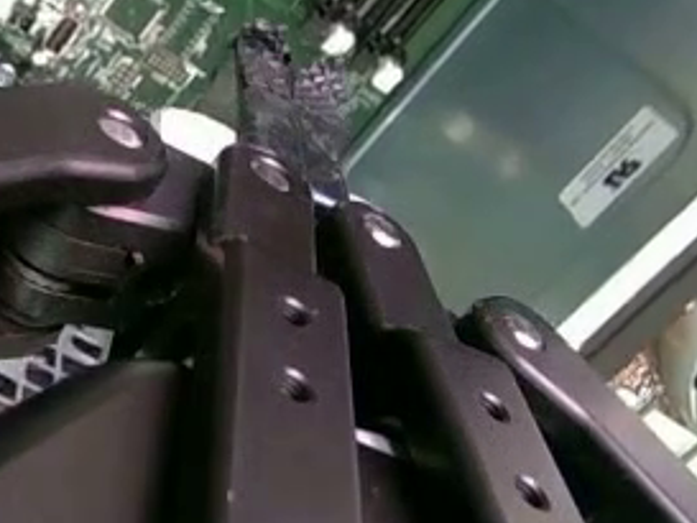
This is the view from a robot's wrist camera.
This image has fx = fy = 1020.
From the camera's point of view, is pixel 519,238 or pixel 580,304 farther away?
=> pixel 519,238
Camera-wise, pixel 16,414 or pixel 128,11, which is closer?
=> pixel 16,414
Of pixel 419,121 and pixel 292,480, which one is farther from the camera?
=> pixel 419,121
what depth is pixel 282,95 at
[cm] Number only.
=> 15.3
